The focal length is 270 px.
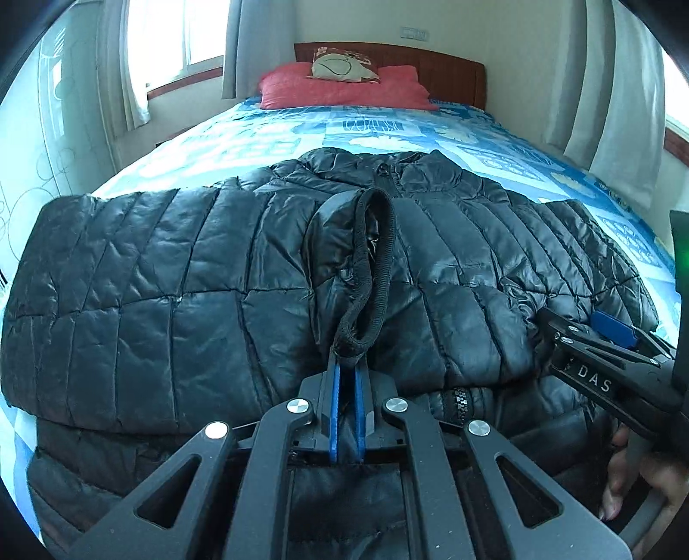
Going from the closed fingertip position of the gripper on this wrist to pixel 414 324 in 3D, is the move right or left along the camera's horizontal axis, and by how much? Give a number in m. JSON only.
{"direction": "right", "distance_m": 0.036}

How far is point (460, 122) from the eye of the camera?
0.77m

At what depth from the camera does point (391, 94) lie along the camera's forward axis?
2.941 feet

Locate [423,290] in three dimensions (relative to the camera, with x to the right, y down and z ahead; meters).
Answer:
(0.045, 0.001, 0.157)

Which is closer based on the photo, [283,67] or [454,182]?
[454,182]

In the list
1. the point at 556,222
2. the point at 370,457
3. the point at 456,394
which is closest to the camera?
the point at 370,457

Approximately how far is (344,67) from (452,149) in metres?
0.83

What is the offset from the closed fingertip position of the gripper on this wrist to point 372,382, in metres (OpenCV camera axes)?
(0.008, -0.001, -0.039)

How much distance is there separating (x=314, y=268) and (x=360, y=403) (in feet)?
0.27

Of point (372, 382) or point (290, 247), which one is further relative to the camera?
point (290, 247)

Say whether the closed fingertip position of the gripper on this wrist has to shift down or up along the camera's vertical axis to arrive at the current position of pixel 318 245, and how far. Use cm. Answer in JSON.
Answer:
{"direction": "up", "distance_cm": 5.8}

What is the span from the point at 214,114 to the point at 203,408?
1771 millimetres

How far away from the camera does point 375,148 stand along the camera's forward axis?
417 millimetres

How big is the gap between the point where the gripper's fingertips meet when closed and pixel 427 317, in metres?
0.05

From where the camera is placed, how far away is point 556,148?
57.6 centimetres

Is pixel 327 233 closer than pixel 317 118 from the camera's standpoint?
Yes

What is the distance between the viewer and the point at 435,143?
1.574 ft

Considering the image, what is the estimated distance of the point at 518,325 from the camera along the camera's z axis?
0.452ft

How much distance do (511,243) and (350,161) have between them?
0.19m

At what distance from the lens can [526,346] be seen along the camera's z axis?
0.13 metres

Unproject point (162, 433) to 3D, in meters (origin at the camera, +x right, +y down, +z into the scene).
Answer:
(-0.095, 0.073, 0.094)

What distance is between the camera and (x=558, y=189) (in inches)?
15.38

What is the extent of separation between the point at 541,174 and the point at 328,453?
26.05 inches

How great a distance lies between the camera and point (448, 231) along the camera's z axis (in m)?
0.19

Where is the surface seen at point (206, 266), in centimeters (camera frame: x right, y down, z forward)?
(-8.6, -1.3, 14.3)

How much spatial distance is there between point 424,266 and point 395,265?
0.02 m

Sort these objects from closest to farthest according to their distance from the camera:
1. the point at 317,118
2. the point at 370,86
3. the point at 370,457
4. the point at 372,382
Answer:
the point at 370,457 < the point at 372,382 < the point at 317,118 < the point at 370,86
